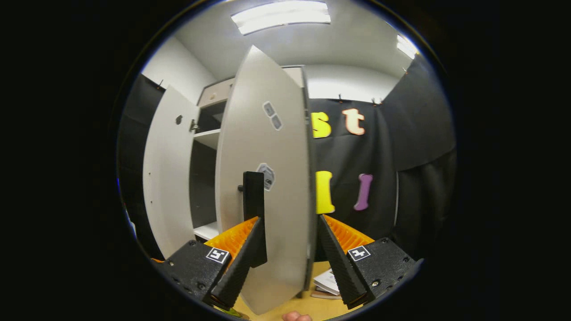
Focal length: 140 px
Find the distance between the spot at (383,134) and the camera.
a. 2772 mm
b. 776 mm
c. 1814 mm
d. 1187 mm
b
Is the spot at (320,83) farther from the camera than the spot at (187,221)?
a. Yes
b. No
a
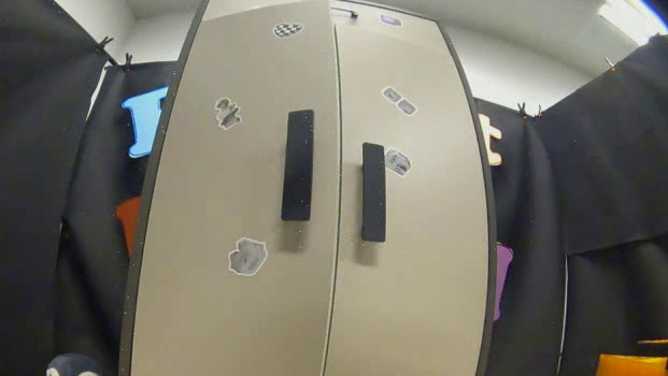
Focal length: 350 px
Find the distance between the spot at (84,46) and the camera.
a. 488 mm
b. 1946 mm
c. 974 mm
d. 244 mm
c
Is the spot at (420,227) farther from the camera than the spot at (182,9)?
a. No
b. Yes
a
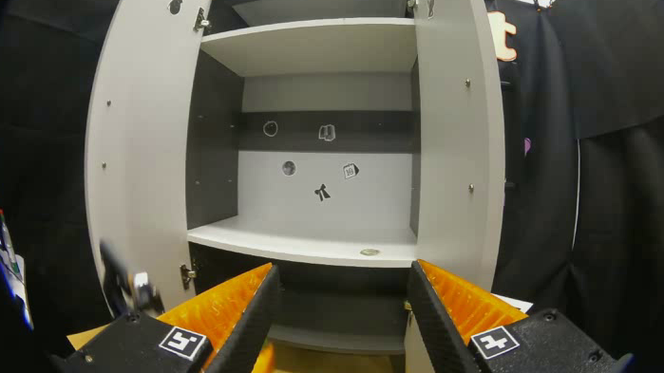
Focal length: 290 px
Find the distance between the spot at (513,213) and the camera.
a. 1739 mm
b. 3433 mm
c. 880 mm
c
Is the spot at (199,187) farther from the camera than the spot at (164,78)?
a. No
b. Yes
b
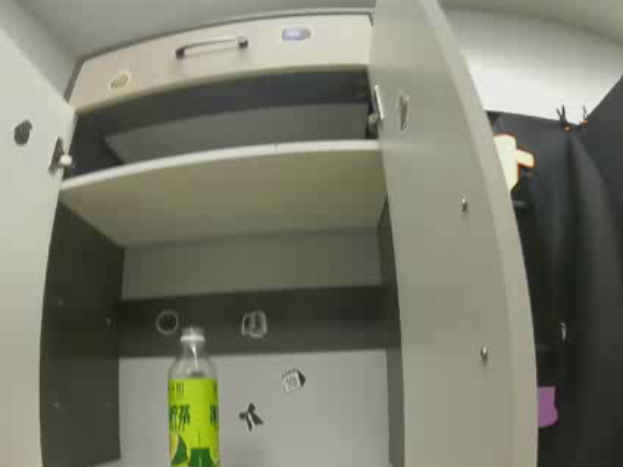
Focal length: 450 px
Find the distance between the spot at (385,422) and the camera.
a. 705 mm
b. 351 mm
a
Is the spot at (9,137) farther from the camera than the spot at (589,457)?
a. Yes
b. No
b
